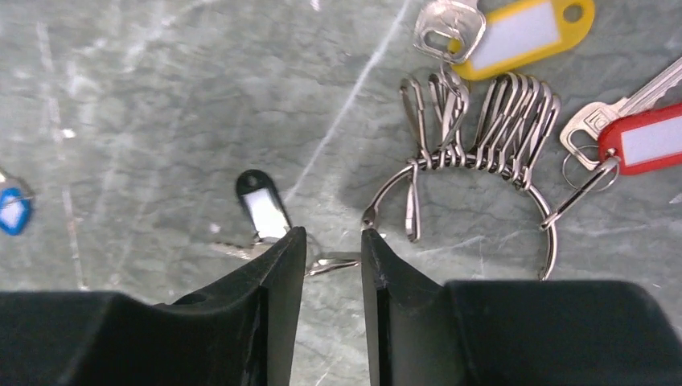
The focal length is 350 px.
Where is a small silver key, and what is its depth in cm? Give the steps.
Location: (450, 20)
Edge pixels: (414, 31), (484, 31)
Apparent size = 484 - 414 = 70 px
True size: about 2.6 cm
Depth = focal length * true size / apparent size = 350 * 2.6 / 70 = 13.0 cm
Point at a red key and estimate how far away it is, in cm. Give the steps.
Location: (642, 136)
Edge pixels: (636, 114), (649, 170)
Apparent size = sqrt((649 - 636)^2 + (170 - 114)^2) = 57 px
True size: about 2.2 cm
Depth = focal length * true size / apparent size = 350 * 2.2 / 57 = 13.5 cm
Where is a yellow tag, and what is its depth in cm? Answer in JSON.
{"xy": [536, 27], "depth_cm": 12.5}
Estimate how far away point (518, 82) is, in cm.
13.0
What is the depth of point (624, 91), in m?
0.124
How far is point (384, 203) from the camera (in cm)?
16.5
